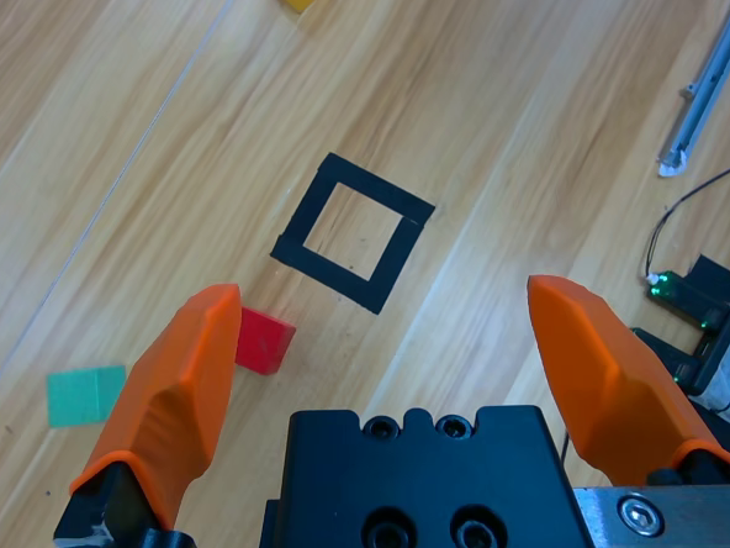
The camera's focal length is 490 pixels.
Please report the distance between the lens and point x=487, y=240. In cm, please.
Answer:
~39.8 centimeters
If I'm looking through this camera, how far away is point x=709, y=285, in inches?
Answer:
~15.1 inches
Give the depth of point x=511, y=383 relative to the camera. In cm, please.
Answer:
~38.2 centimeters
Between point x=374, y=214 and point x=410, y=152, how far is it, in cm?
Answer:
~6.1 centimeters
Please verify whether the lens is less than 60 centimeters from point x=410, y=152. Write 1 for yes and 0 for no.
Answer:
1
